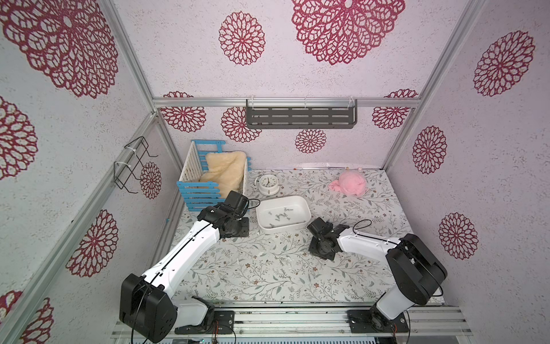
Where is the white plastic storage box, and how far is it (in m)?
(274, 214), 1.042 m
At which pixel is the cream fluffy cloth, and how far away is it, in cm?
(227, 169), 111.1 cm
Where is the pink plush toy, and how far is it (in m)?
(351, 182), 1.073 m
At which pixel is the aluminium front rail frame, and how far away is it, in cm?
(305, 322), 76.7 cm
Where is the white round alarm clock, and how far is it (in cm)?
(267, 184), 111.6 cm
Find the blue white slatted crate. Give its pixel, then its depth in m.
(195, 192), 1.098 m
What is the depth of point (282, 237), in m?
0.968
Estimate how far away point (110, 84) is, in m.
0.727
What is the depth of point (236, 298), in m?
0.809
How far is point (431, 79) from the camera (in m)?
0.869
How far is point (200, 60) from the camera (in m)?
0.838
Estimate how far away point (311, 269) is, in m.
0.878
